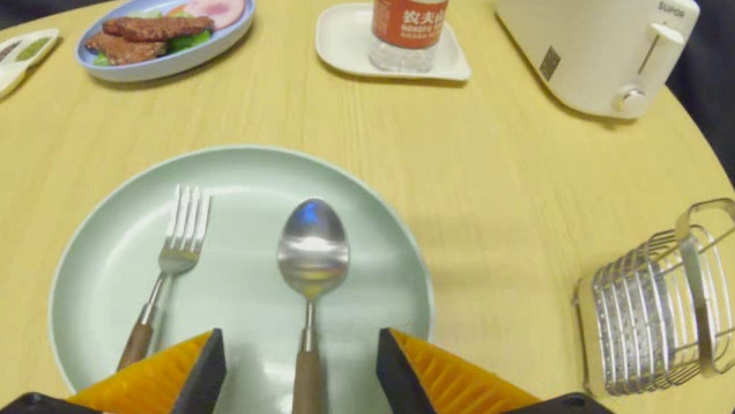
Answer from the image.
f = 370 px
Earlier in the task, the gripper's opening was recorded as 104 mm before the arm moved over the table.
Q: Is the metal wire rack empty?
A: Yes, it is.
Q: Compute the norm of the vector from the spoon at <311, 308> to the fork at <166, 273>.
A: 8.5 cm
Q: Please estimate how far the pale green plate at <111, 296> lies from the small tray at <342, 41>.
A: 32.4 cm
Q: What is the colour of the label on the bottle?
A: Red
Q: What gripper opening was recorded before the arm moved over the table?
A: The recorded gripper opening was 104 mm.
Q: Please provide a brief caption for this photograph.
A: Robot gripper above a set dining table
